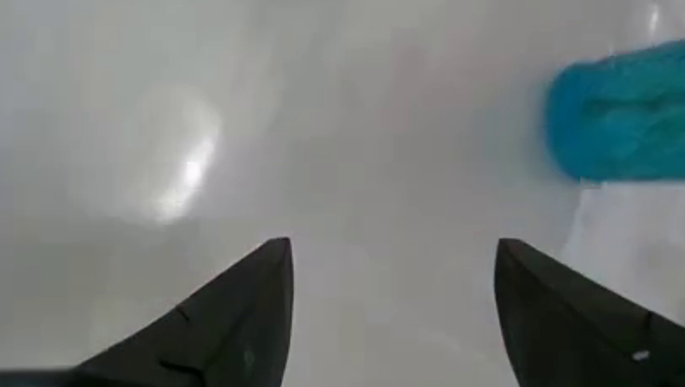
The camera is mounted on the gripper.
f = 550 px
Give me the depth of pixel (633, 294). Answer: The distance between the lens and pixel (633, 294) is 32.0 cm.
Judge whether pixel (606, 318) lies more than 10 cm away from the camera. Reply YES or NO. Answer: NO
Tell me which of pixel (426, 262) and pixel (599, 269) is more distant from the lens. Answer: Between pixel (426, 262) and pixel (599, 269), the greater distance from the camera belongs to pixel (599, 269).
